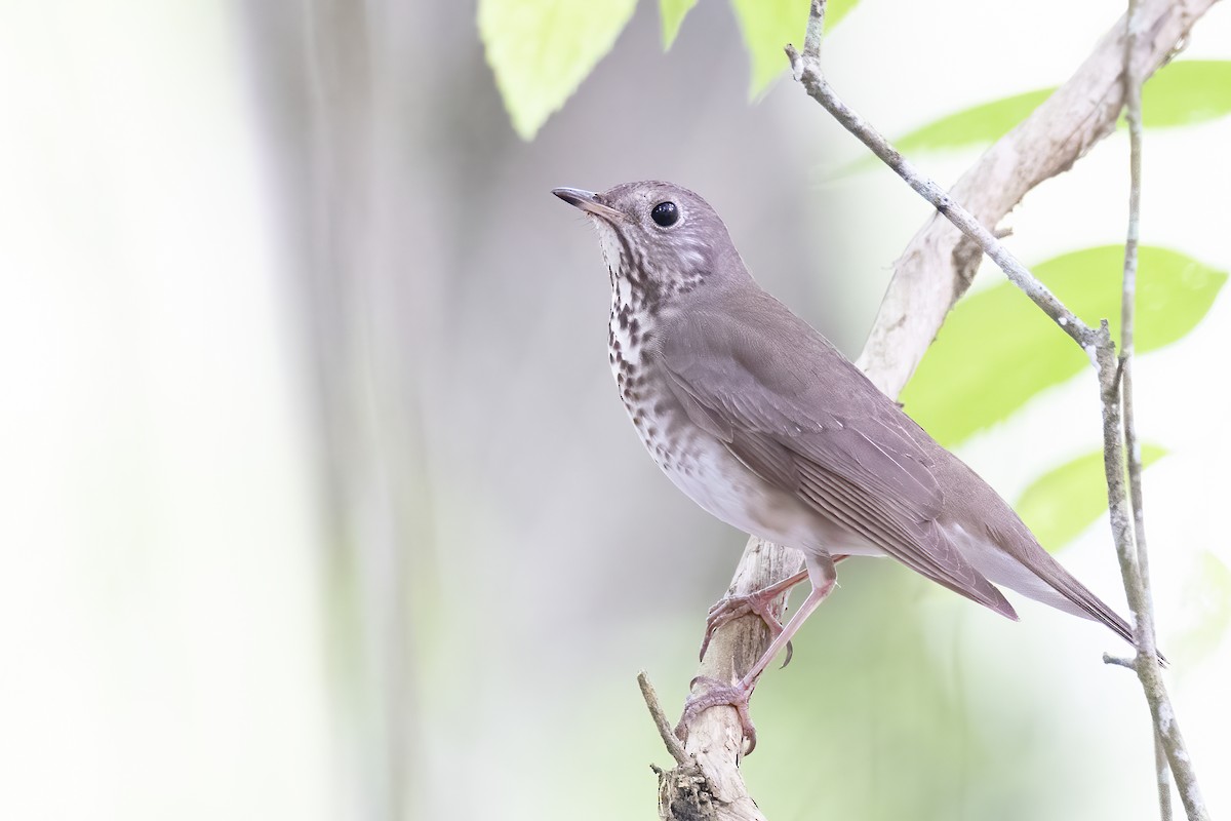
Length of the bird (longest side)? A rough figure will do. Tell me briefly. Approximately 6 in.
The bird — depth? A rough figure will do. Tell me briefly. About 15 in from the camera.
